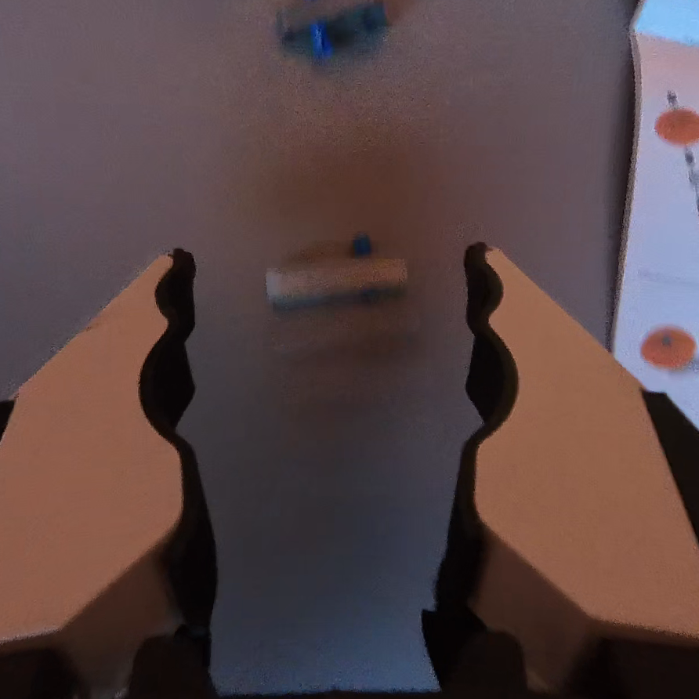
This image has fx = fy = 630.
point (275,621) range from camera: 6.4 inches
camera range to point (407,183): 7.2 inches
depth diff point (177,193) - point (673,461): 3.5 inches
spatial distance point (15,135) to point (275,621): 5.7 inches
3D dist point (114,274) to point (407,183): 3.4 inches
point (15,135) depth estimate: 6.6 inches
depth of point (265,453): 6.5 inches
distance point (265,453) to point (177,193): 3.0 inches
